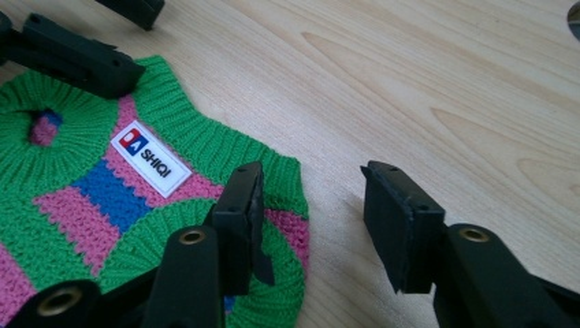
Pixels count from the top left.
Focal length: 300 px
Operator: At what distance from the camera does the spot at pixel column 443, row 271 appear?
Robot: 6.5 cm.
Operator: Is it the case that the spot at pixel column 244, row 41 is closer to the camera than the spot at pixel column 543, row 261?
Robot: No.
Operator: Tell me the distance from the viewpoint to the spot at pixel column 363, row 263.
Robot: 10.6 cm.
